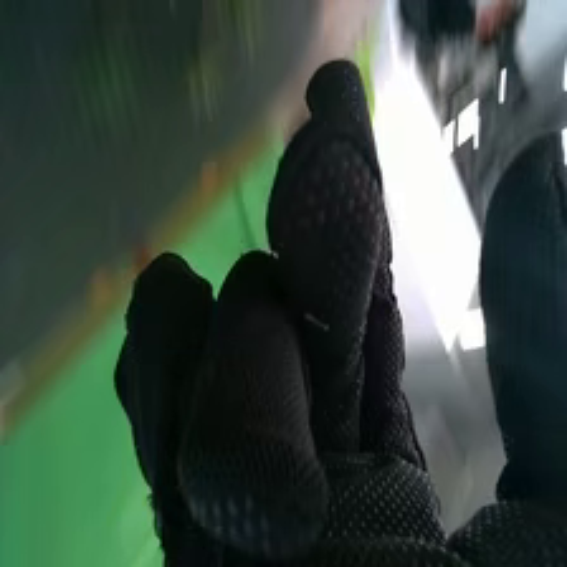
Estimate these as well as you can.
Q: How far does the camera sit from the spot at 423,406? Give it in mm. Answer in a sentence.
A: From where the picture was taken, the spot at 423,406 is about 3093 mm away.
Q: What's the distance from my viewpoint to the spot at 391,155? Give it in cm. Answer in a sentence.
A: Seen from the camera, the spot at 391,155 lies at a depth of 274.8 cm.
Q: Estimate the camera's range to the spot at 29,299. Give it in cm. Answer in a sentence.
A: The spot at 29,299 is at a depth of 23.6 cm.
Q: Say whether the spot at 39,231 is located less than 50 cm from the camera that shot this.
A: yep
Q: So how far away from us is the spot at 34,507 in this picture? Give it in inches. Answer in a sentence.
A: Seen from the camera, the spot at 34,507 lies at a depth of 40.1 in.
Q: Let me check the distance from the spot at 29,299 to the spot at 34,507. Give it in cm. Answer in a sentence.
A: The actual distance between the spot at 29,299 and the spot at 34,507 is close to 113.6 cm.
